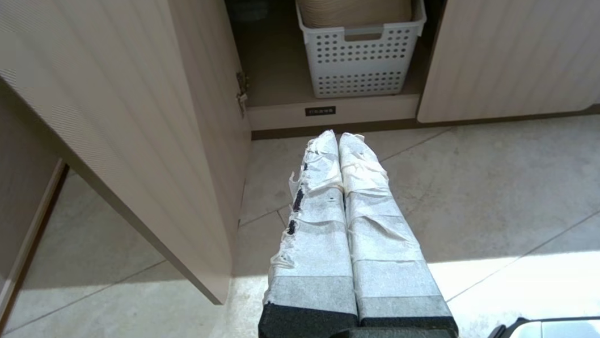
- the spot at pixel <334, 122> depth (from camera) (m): 0.89
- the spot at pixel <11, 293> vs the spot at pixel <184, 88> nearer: spot at pixel <184, 88>
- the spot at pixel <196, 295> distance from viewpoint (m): 0.73
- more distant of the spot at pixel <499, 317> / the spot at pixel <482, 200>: spot at pixel <482, 200>
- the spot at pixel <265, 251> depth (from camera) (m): 0.78
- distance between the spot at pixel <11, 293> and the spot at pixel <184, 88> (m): 0.60
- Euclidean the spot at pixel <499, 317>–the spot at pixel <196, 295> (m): 0.58
